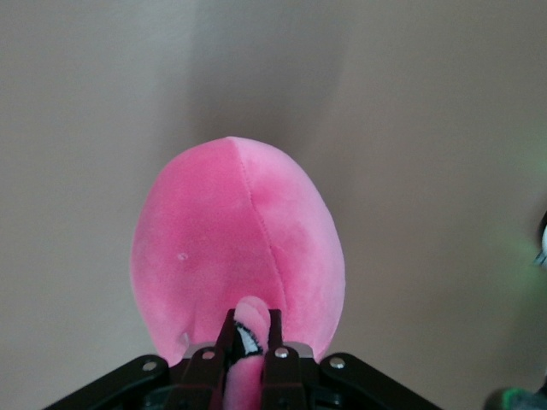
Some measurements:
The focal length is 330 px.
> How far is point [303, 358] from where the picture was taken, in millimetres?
Somewhere near 122 millimetres.
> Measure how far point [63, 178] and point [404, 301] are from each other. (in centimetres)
Roughly 52.3 centimetres in a straight line.
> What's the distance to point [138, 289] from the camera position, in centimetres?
Close to 19.7 centimetres.
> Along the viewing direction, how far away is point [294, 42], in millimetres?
Estimated at 361 millimetres.
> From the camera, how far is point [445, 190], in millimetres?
It's 480 millimetres away.
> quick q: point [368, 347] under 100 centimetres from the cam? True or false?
True
